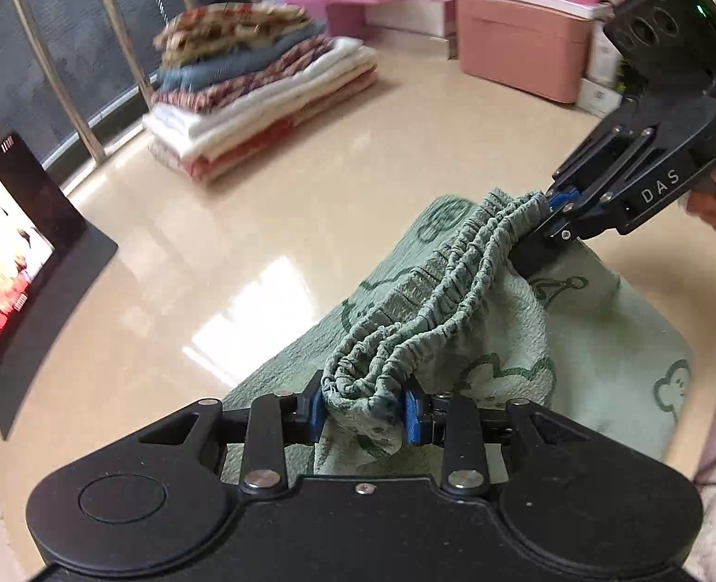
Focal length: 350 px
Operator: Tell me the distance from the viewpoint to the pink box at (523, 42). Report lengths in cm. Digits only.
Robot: 32.2
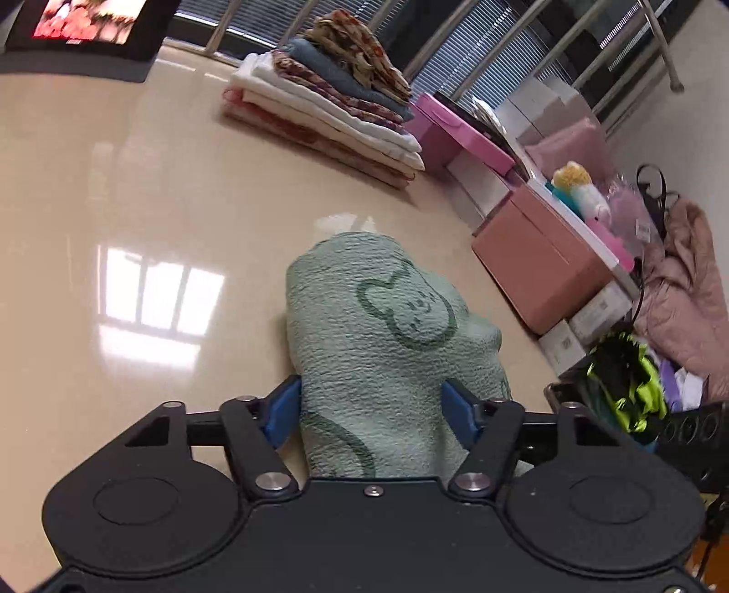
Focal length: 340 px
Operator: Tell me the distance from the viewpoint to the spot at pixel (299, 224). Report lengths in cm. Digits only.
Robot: 26.9
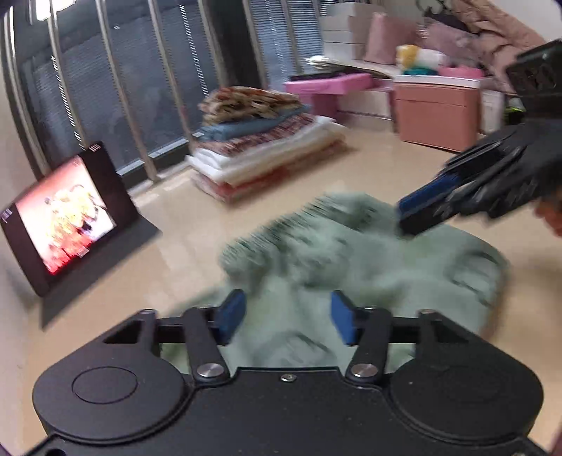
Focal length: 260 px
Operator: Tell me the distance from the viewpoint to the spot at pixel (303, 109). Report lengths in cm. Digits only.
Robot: 47.9
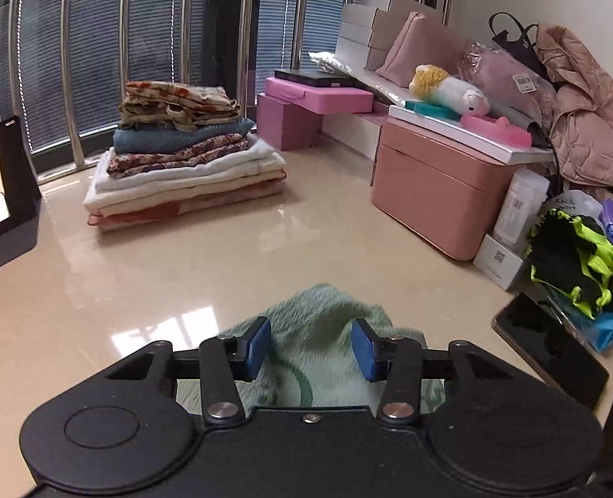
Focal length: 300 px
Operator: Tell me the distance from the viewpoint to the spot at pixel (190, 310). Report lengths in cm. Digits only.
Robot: 25.8
